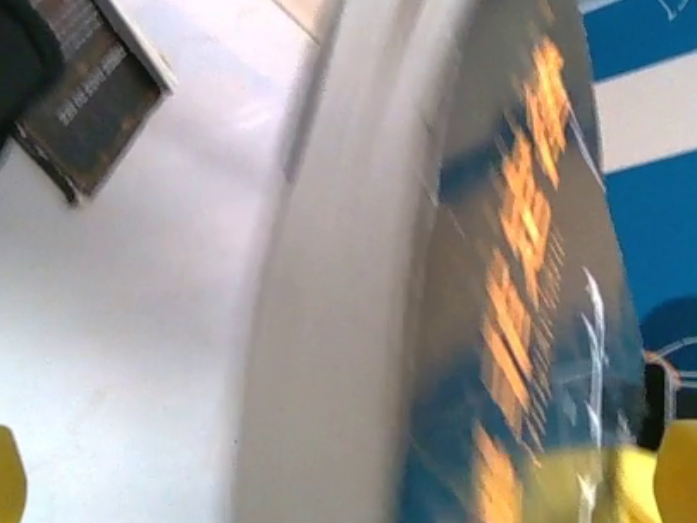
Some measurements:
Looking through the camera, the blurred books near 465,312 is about 10 cm away.
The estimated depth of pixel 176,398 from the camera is 46 cm.
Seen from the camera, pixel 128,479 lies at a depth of 41 cm.
